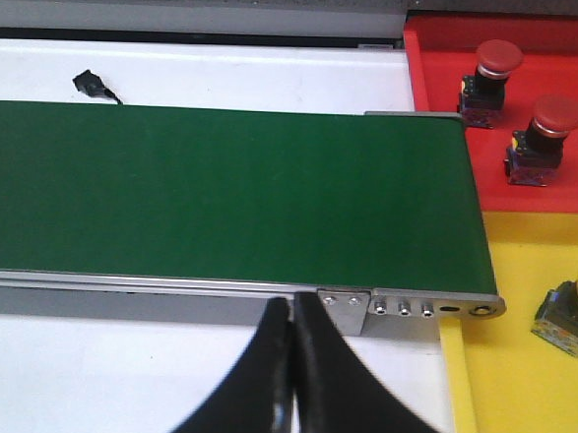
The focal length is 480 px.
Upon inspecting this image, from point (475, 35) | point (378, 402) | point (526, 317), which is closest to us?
point (378, 402)

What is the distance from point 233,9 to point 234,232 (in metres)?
0.298

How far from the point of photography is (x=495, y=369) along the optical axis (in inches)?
13.18

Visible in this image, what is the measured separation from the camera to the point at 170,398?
0.329m

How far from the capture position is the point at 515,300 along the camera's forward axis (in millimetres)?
364

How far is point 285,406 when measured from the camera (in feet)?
0.244

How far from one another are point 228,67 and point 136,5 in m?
0.116

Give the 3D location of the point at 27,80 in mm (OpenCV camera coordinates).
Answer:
(-273, -143, 506)

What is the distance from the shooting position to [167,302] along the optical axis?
32.5 centimetres

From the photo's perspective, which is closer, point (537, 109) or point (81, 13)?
point (537, 109)

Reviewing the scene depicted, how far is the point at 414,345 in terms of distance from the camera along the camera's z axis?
0.347 metres

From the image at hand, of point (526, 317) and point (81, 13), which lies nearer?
point (526, 317)

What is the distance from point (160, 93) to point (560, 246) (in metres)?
0.391

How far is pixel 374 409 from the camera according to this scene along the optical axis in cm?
7.0

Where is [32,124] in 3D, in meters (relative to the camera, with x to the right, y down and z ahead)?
(-0.196, -0.070, 0.370)

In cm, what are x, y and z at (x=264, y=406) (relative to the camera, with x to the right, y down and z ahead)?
(-0.4, 2.8, 7.2)

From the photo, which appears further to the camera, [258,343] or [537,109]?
[537,109]

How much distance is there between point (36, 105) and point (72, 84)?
134 millimetres

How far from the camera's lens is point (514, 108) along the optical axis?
1.567ft

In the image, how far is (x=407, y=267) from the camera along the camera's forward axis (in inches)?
11.91

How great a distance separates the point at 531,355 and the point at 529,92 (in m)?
0.276

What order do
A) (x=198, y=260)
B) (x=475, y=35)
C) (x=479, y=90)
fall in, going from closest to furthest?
(x=198, y=260) < (x=479, y=90) < (x=475, y=35)

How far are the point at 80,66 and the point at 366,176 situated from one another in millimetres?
355
